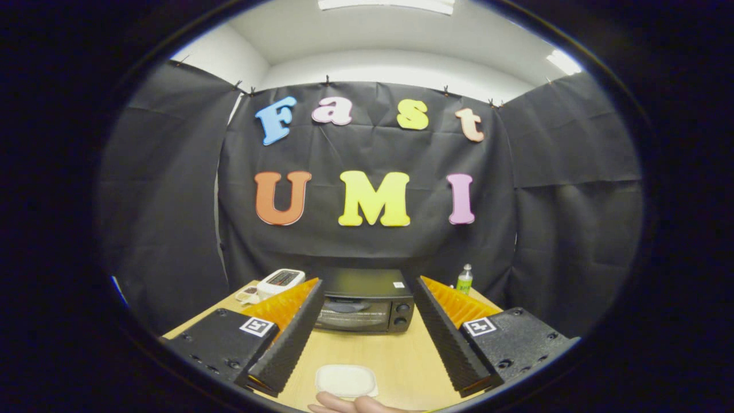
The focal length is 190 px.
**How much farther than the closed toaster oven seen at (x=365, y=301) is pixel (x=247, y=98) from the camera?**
About 41.2 centimeters.

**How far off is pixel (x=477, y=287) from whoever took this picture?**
About 92.7 centimeters.

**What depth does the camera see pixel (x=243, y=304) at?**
About 46.5 centimeters.

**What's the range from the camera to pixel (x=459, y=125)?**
About 99.9 centimeters.

